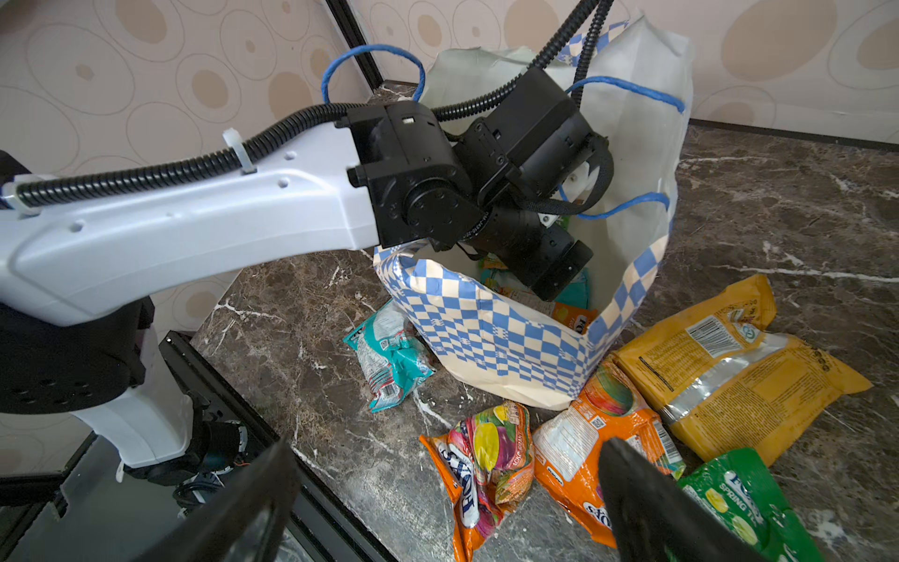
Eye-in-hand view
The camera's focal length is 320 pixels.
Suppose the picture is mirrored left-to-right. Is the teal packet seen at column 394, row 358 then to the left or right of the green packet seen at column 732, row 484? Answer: right
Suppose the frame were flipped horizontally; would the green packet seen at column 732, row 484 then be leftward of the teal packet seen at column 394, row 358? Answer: yes
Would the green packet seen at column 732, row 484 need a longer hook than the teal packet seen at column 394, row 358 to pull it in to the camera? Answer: no
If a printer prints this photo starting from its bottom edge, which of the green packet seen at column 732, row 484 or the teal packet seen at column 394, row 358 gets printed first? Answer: the green packet
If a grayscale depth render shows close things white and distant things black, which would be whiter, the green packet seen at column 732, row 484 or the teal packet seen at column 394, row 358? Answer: the green packet
